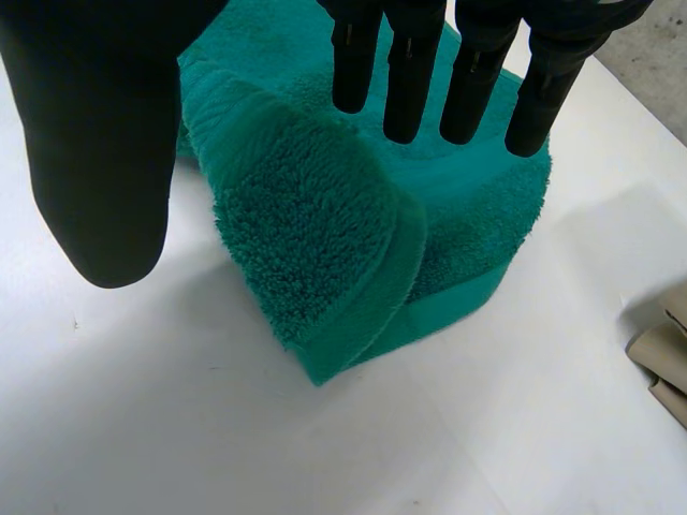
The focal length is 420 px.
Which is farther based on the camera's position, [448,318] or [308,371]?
[448,318]

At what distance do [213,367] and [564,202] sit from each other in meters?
0.278

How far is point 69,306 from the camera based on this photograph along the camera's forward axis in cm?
14.1

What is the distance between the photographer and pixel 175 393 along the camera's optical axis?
14.2cm

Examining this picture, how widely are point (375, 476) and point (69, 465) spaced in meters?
0.100

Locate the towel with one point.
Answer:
(311, 236)

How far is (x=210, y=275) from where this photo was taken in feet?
0.548

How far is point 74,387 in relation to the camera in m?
0.131

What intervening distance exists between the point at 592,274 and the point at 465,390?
15.0 cm

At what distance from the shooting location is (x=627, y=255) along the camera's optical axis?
312 mm

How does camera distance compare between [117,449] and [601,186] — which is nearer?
[117,449]

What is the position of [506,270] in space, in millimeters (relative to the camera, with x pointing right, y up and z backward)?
(94, -10, -238)

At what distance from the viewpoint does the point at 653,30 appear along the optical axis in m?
0.501

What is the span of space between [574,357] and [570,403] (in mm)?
29

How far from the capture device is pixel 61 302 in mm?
141

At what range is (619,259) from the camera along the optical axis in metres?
0.304

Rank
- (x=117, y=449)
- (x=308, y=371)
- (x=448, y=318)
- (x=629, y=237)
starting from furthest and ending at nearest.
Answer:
(x=629, y=237) > (x=448, y=318) > (x=308, y=371) > (x=117, y=449)

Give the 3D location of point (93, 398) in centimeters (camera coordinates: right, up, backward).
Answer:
(-7.7, -4.6, -13.2)
